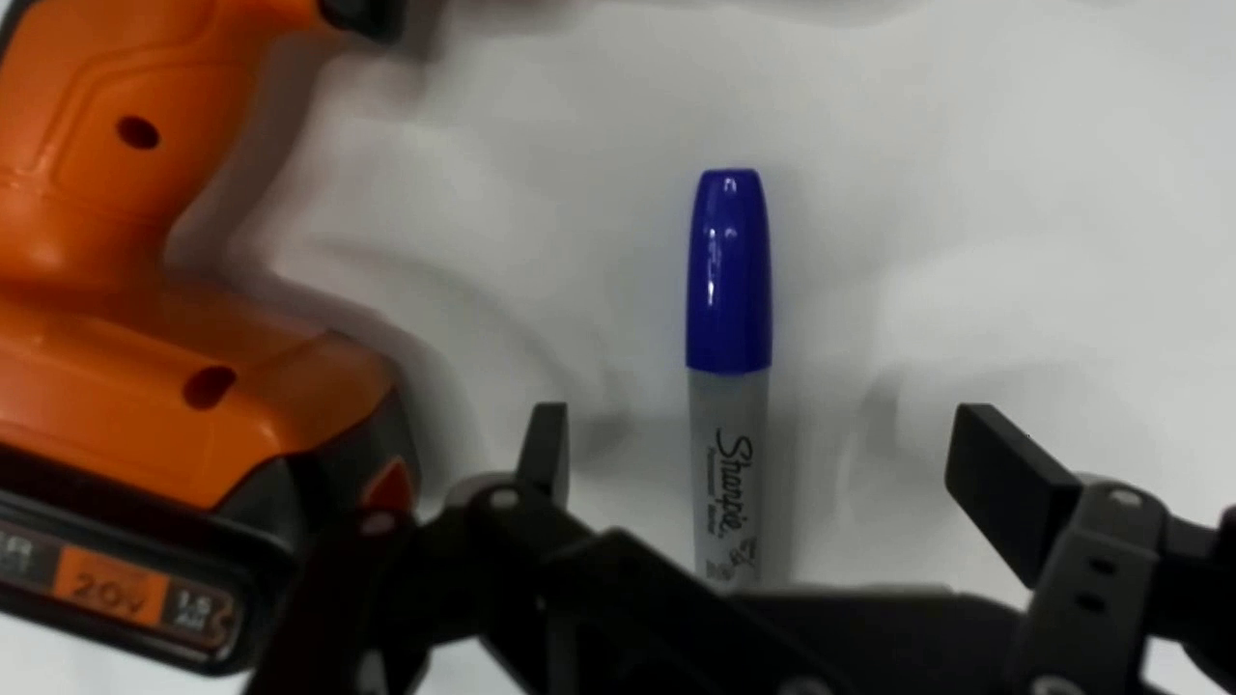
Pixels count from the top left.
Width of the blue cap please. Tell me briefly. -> 1.9 cm or so.
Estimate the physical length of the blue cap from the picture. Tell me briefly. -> Looks like 4.7 cm.
